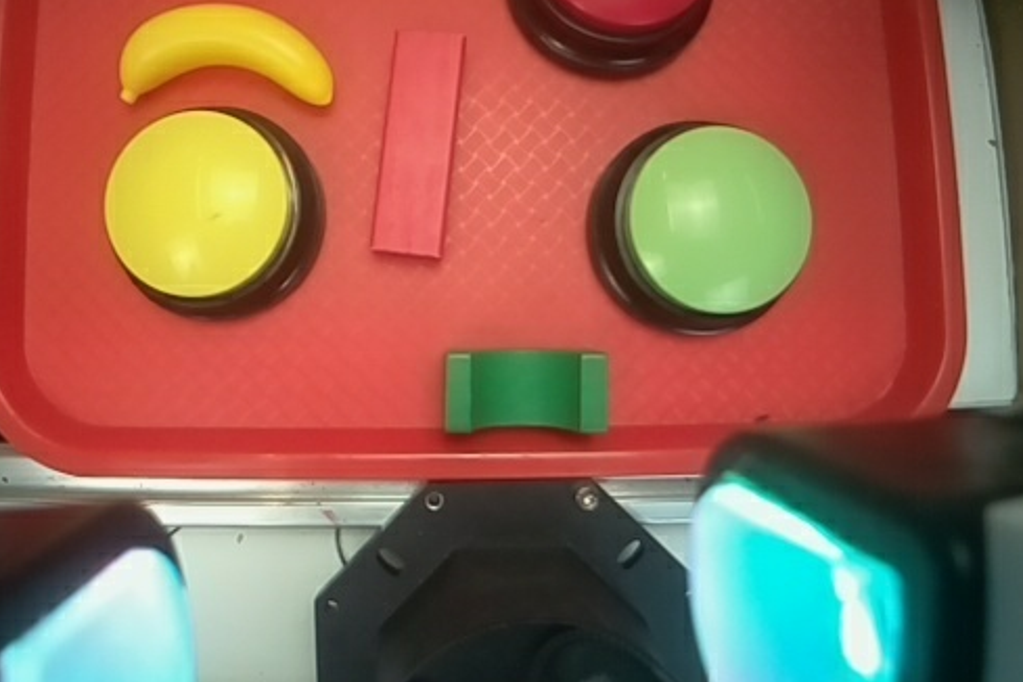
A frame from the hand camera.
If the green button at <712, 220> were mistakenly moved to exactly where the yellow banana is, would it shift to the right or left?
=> Left
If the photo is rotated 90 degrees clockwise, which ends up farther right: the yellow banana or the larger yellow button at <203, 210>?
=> The yellow banana
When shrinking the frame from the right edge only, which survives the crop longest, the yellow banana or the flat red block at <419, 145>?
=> The yellow banana
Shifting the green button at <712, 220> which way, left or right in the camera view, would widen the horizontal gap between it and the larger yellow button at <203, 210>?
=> Right
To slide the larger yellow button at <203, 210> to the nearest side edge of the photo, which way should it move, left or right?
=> Left
